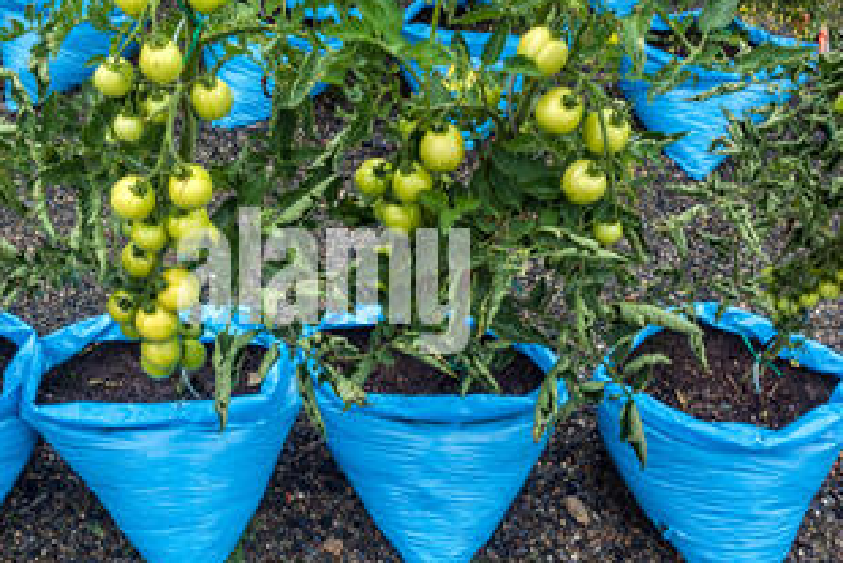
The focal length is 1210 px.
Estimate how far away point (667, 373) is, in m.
1.857
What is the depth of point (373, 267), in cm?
156.0
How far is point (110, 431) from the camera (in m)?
1.695
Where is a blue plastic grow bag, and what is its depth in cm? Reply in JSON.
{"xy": [735, 469], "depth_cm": 171.0}
